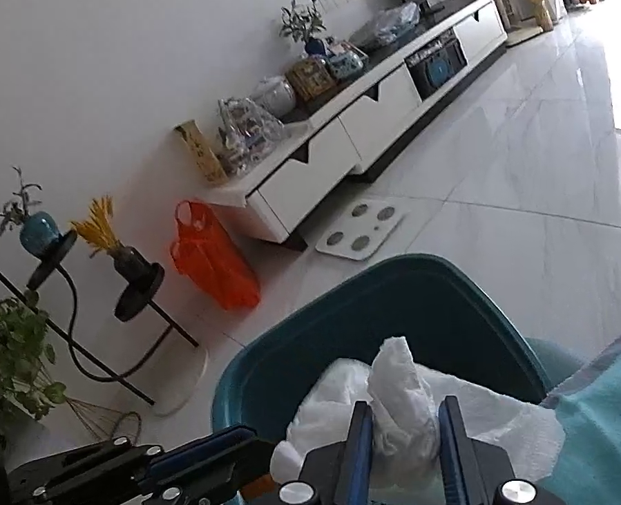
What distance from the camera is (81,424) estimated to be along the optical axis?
4.734 ft

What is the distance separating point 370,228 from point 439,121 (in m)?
0.748

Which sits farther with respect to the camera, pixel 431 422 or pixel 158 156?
pixel 158 156

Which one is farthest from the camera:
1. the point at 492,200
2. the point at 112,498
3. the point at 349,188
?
the point at 349,188

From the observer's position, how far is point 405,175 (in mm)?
1650

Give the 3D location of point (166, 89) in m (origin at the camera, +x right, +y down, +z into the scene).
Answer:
(-0.580, -0.634, 1.504)

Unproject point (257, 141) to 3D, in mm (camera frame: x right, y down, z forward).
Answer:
(-212, -419, 1577)

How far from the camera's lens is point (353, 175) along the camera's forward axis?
1811 millimetres

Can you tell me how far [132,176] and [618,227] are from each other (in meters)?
1.606

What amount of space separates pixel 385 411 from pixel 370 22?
7.427ft

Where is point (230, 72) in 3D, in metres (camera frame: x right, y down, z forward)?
(-0.357, -0.742, 1.637)

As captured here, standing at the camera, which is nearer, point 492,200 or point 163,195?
point 492,200

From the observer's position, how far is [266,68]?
173.0cm

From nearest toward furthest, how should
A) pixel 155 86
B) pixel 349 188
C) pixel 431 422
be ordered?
pixel 431 422, pixel 155 86, pixel 349 188

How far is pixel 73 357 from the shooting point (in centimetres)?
128.4

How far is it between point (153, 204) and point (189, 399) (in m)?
0.725

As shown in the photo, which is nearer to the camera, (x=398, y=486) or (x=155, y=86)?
(x=398, y=486)

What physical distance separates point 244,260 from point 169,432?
2.210 feet

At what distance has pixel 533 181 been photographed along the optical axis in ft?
4.108

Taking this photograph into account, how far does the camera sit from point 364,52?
185.5 cm

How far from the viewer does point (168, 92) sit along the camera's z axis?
1.513m

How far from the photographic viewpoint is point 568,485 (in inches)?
3.69

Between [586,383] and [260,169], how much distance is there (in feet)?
4.738
